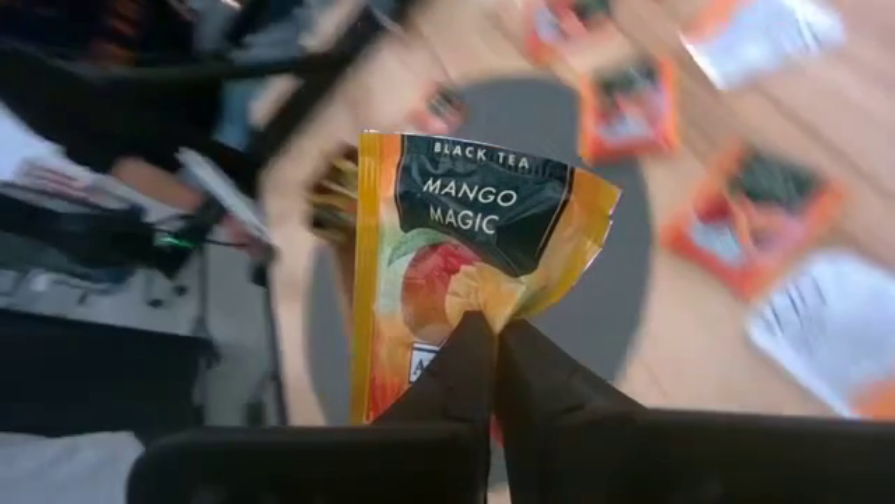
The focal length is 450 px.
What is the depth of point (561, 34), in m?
0.392
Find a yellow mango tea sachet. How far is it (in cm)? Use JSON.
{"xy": [483, 216], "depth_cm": 11.1}
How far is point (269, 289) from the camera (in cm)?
58.5
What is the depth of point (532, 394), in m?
0.068
